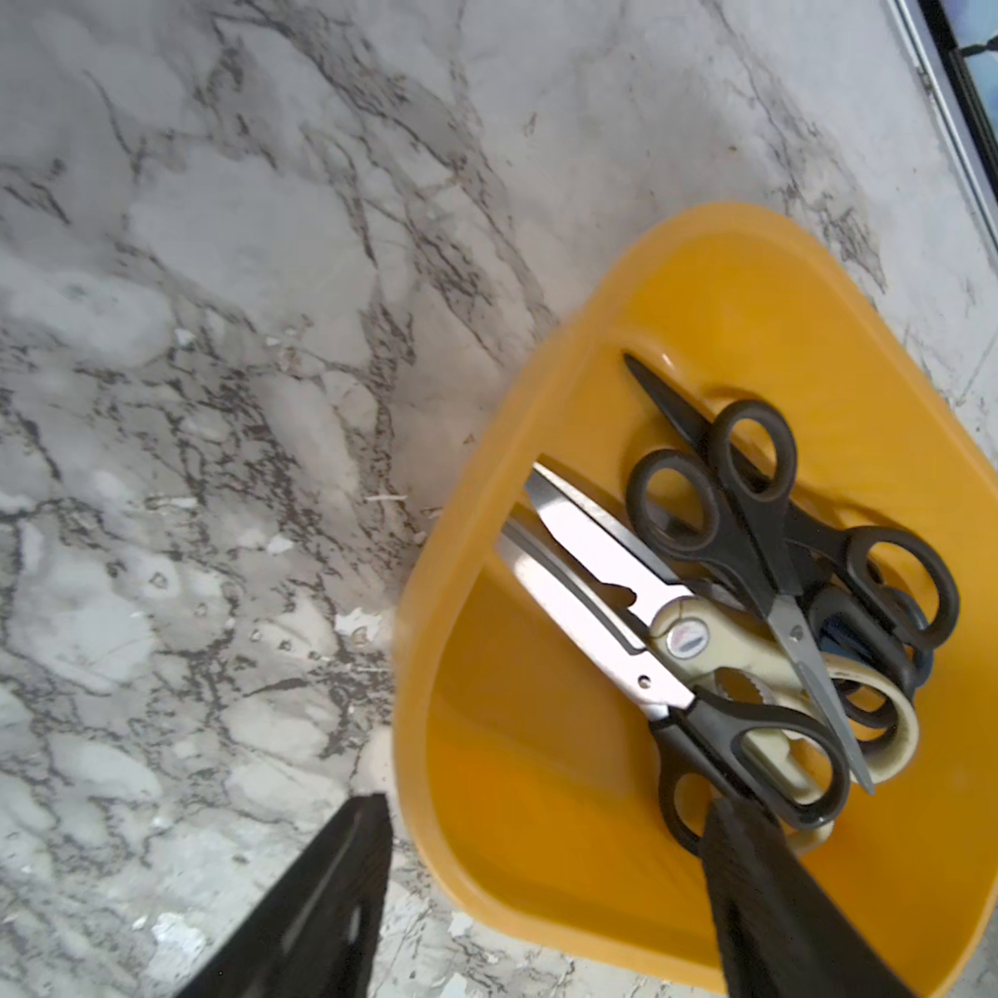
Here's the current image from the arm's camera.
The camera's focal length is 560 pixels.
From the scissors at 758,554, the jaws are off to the left as seen in the photo.
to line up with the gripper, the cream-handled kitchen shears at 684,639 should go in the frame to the left.
